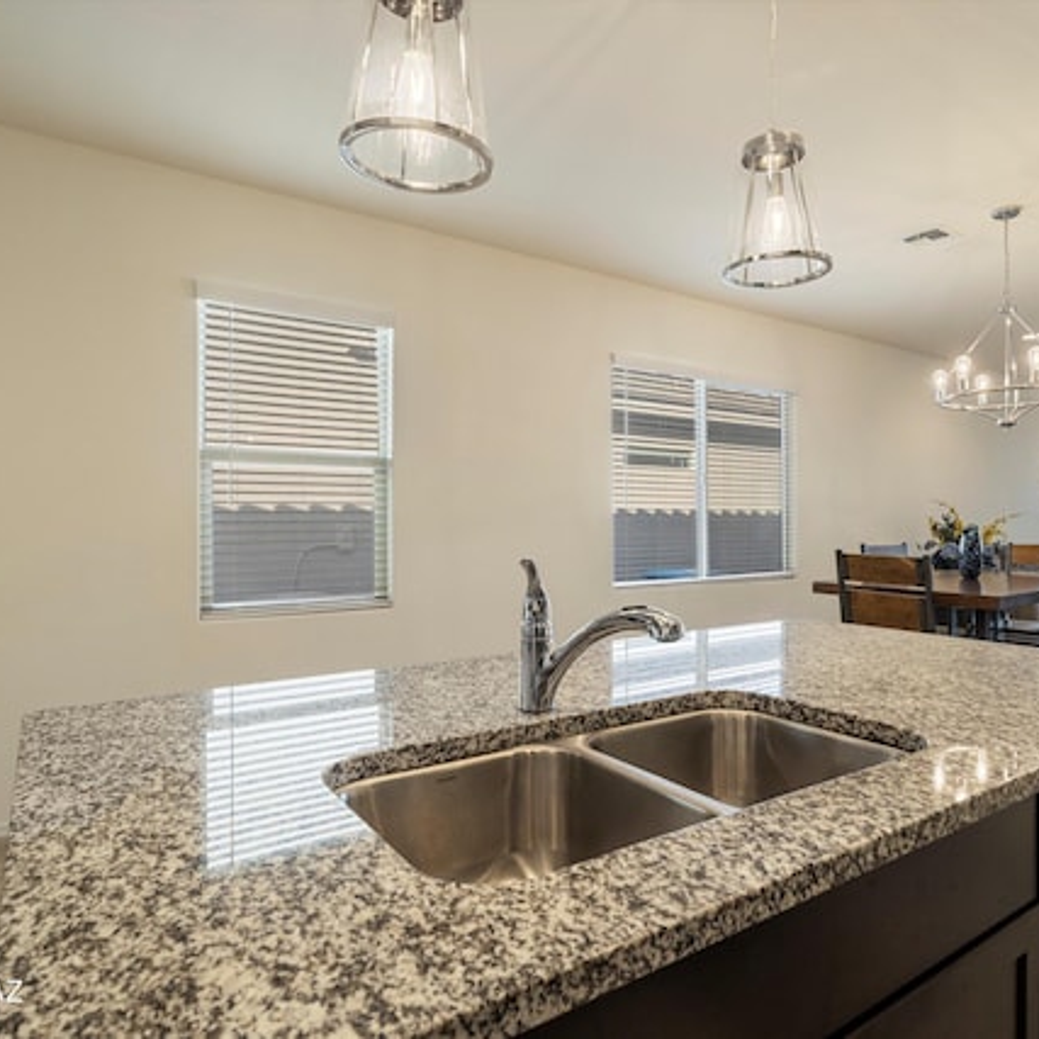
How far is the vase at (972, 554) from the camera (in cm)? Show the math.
Edges: (970, 525), (970, 582)
Physical span: about 31.1 cm
Span in the image = 582 - 525 = 57 px
Focal length: about 720 px
Depth = focal length * physical span / span in the image = 720 * 31.1 / 57 = 392.8 cm
